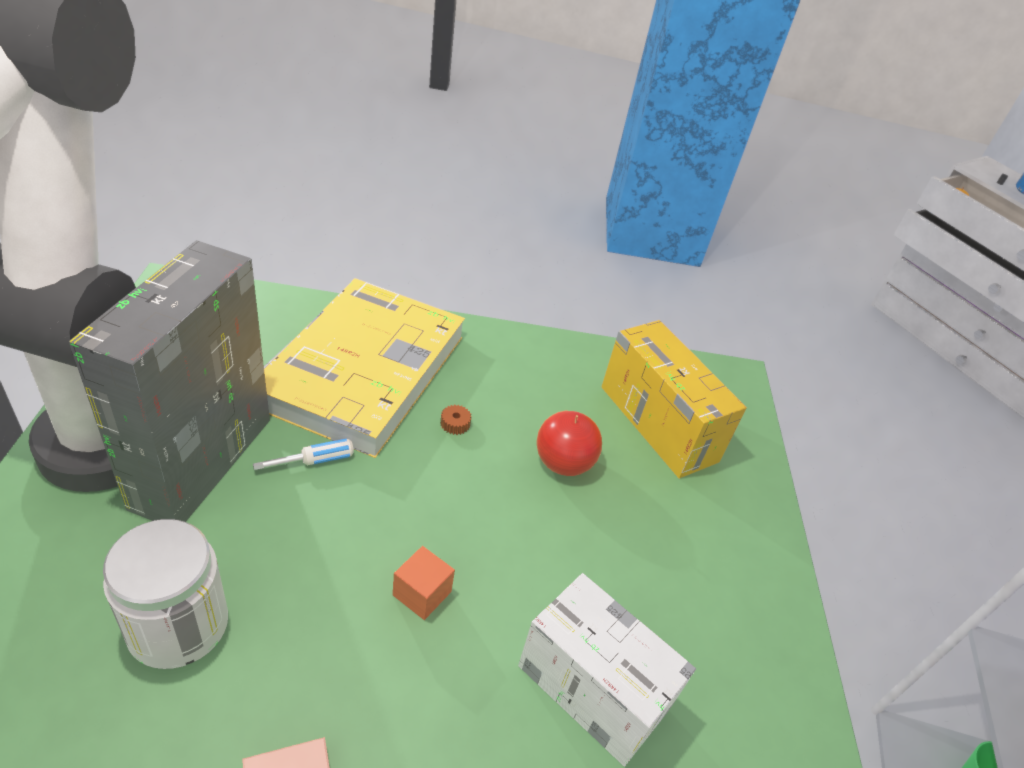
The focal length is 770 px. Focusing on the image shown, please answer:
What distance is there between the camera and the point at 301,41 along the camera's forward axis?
128.30 inches

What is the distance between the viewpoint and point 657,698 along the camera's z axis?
60.7cm

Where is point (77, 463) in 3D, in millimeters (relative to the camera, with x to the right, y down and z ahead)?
(-423, 77, 746)

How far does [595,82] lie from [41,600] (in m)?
3.205

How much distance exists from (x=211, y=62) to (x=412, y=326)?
257.1cm

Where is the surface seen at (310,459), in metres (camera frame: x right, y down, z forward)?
(-0.214, 0.080, 0.815)

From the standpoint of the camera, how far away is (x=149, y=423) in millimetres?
642

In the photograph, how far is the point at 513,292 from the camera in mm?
2195

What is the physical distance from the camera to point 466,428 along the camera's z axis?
889 millimetres

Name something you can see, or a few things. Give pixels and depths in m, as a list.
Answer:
- screwdriver (313, 454): 0.815 m
- box (671, 398): 0.861 m

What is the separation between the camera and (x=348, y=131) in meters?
2.746

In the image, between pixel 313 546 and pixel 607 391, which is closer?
pixel 313 546

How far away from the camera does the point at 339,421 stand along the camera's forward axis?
0.834m

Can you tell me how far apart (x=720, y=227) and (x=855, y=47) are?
1444 mm

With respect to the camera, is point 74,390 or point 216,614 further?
point 74,390

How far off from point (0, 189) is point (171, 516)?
1.042ft

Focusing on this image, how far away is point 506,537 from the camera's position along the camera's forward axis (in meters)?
0.796

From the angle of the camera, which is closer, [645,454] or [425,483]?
[425,483]
